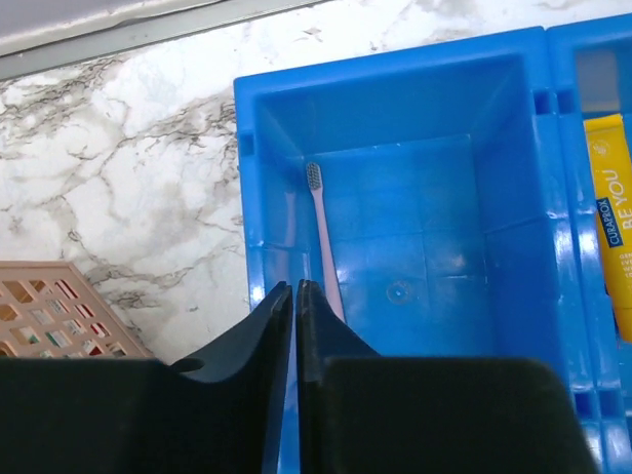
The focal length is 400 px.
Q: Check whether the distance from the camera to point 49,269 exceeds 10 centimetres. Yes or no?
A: Yes
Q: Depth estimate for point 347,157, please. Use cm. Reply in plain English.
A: From the lens, point 347,157 is about 30.6 centimetres away.
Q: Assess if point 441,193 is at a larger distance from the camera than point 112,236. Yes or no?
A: No
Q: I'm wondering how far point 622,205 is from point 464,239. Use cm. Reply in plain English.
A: The real-world distance between point 464,239 and point 622,205 is approximately 9.7 centimetres.
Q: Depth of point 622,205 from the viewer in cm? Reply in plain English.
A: Seen from the camera, point 622,205 lies at a depth of 25.3 centimetres.
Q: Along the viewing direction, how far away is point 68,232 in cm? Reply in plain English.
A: The z-distance from the camera to point 68,232 is 34.9 centimetres.
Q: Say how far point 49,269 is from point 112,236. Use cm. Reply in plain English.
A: The actual distance between point 49,269 and point 112,236 is close to 5.3 centimetres.
